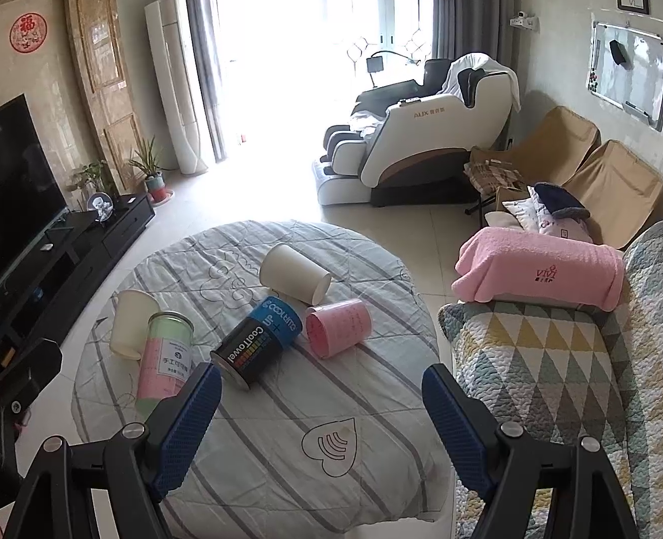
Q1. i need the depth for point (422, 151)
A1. 5.6 ft

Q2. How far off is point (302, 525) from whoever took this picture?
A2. 0.8 ft

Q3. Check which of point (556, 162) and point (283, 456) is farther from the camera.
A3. Point (556, 162)

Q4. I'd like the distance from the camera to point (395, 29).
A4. 6.8 ft

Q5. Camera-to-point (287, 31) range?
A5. 7.6 ft

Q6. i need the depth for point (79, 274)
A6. 4.4 ft

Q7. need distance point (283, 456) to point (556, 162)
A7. 6.2 ft

